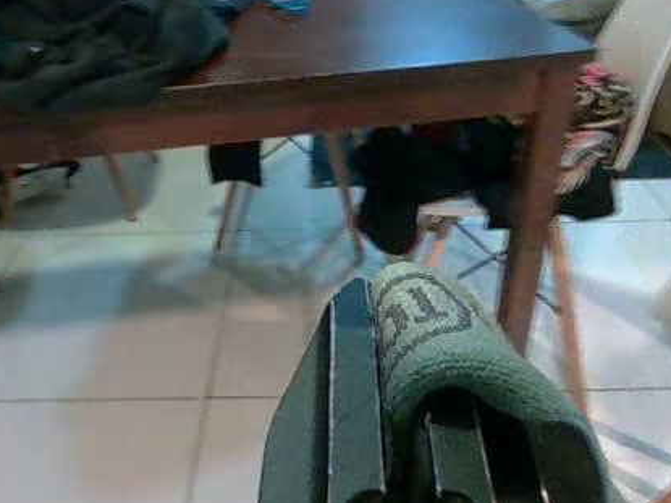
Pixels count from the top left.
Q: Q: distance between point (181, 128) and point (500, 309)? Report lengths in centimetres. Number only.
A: 51.0
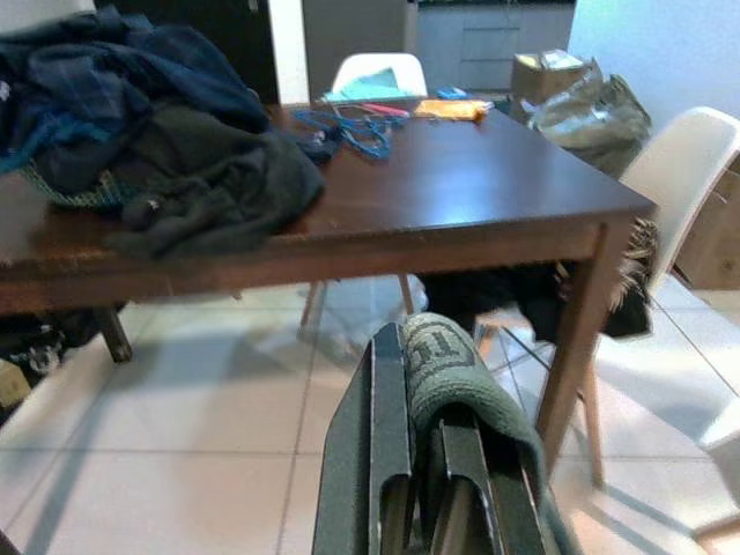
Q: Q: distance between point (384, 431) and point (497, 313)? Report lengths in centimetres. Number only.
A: 81.8
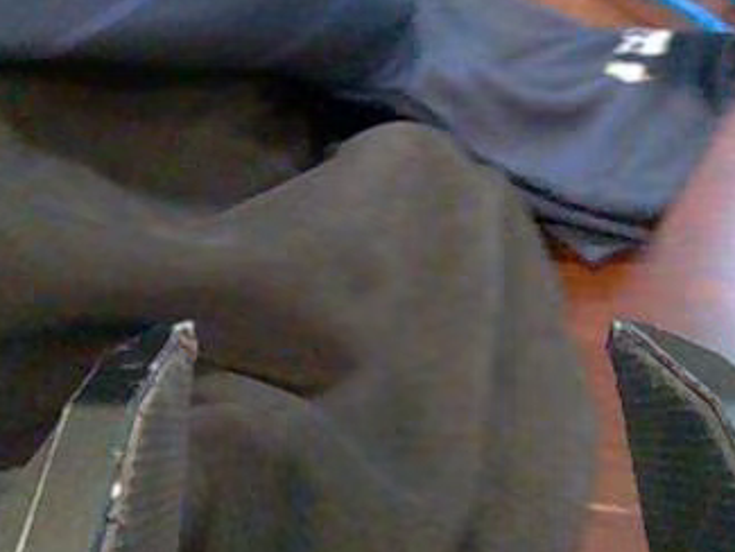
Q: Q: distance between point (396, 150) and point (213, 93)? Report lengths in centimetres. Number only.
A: 4.9
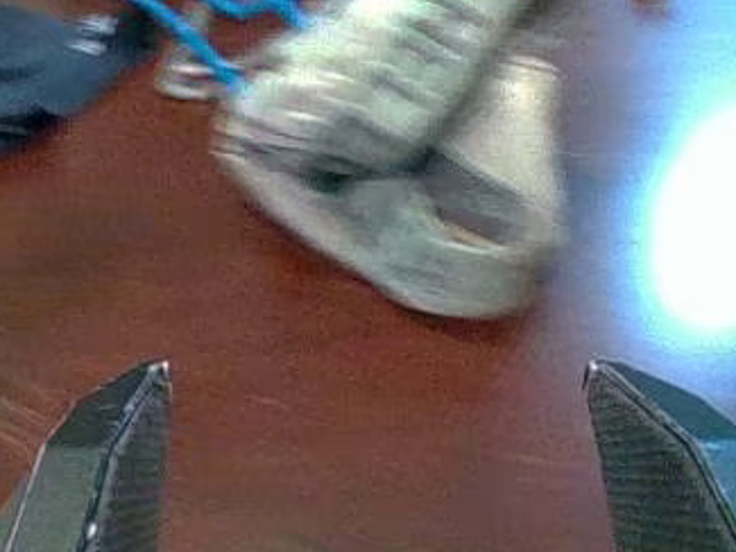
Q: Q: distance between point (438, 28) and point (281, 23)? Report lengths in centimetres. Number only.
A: 24.2
